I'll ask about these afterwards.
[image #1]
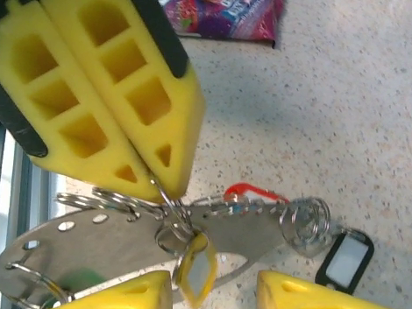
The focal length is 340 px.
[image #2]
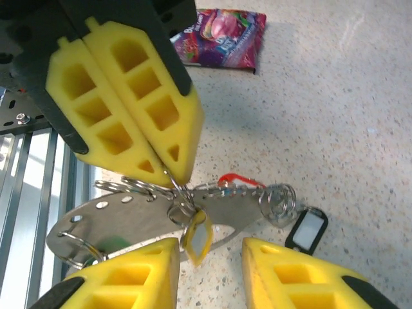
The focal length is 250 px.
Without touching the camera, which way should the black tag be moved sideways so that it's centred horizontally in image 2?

left

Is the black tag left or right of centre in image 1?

right

